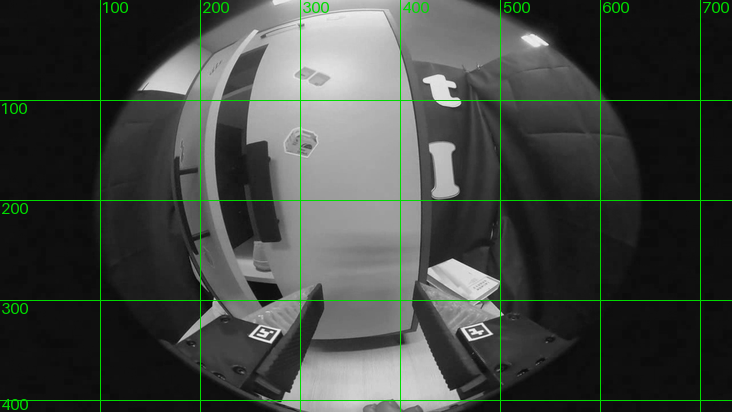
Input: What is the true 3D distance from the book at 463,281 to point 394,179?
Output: Roughly 22 inches.
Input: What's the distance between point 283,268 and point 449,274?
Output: That's roughly 24 inches.
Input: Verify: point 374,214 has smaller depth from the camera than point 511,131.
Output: yes
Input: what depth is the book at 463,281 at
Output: 22 inches or so.
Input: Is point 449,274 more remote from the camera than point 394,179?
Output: yes
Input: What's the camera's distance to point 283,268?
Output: The camera is 10 inches from point 283,268.
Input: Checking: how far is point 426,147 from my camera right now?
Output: 10 inches or so.
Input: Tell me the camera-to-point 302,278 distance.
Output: It's 10 inches away.
